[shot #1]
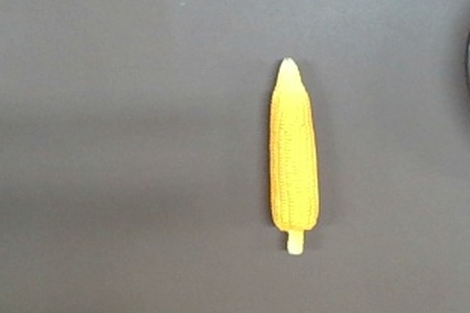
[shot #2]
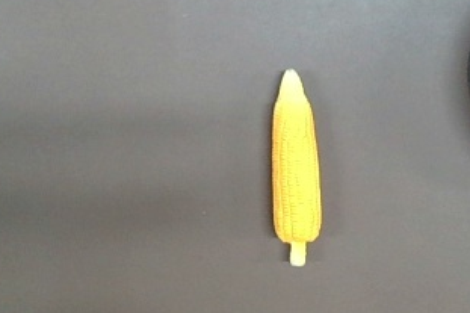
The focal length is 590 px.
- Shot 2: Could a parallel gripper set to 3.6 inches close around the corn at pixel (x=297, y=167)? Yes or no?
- yes
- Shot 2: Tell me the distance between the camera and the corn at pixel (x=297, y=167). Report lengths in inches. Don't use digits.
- twenty-four inches
